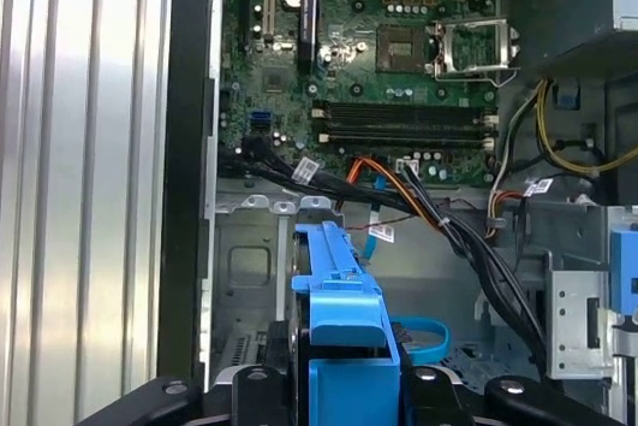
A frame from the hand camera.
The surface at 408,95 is 0.9 in above the table.
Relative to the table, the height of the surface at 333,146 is 1.0 in.
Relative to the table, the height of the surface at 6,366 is 0.0 in.
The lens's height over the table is 16.9 in.
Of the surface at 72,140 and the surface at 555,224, the surface at 72,140 is lower.
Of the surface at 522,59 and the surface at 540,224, the surface at 522,59 is lower.
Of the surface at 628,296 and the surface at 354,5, the surface at 354,5 is lower.
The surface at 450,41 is 1.1 in above the table.
